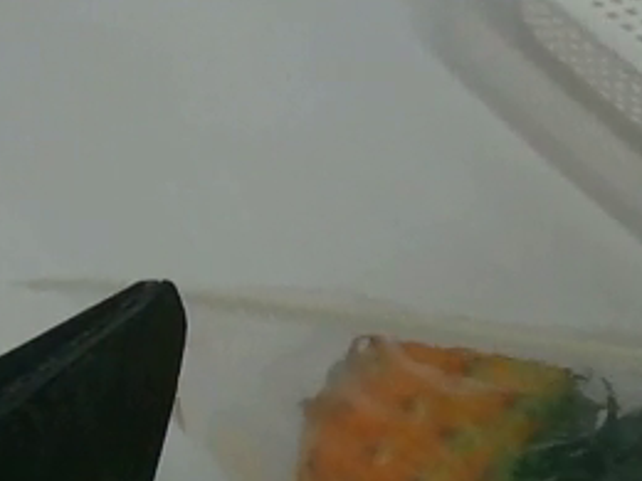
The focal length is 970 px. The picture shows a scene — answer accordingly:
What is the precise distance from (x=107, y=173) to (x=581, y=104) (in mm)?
268

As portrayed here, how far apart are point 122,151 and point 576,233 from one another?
0.837ft

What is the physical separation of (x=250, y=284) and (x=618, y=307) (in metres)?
0.190

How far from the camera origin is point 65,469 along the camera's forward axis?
0.373ft

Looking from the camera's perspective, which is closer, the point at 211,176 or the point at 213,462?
the point at 213,462

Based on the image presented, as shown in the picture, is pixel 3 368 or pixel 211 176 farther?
pixel 211 176

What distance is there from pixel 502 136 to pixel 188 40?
19.7 centimetres

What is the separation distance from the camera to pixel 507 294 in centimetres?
49.1

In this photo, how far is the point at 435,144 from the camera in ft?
1.751

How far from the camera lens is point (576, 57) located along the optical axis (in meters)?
0.512

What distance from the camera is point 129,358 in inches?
5.24

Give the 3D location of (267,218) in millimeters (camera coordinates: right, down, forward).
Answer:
(-27, -12, 526)

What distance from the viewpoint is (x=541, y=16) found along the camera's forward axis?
1.685 feet

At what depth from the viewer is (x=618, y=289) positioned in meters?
0.485

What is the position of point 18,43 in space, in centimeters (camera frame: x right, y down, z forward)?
(-17.9, -11.9, 59.7)

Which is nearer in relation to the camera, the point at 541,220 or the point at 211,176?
the point at 541,220

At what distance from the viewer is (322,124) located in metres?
0.548
